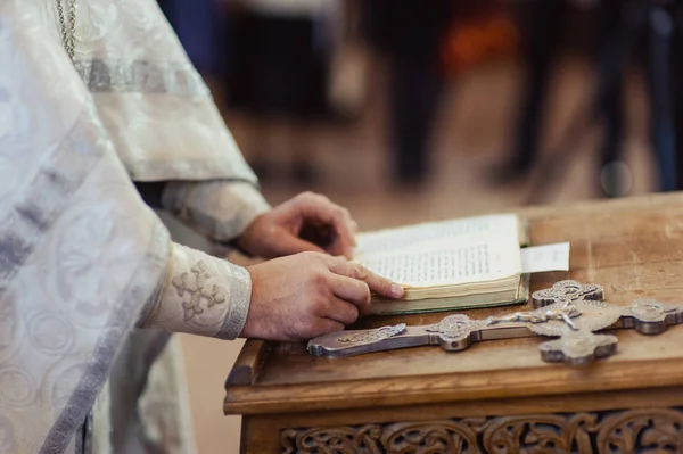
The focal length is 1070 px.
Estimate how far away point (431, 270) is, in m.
1.030
